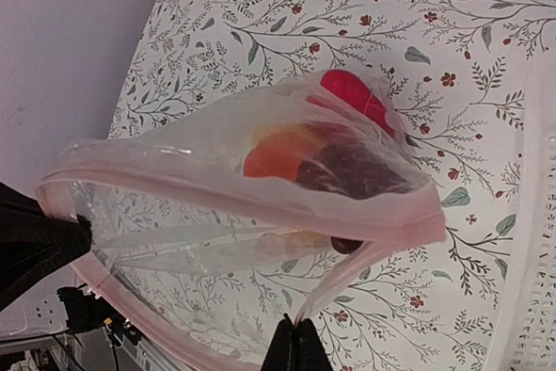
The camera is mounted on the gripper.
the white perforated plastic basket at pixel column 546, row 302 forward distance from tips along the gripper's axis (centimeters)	8.6
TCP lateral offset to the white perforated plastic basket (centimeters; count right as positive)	+25.3
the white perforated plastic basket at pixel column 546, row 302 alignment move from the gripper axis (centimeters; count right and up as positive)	(+25.3, -13.2)
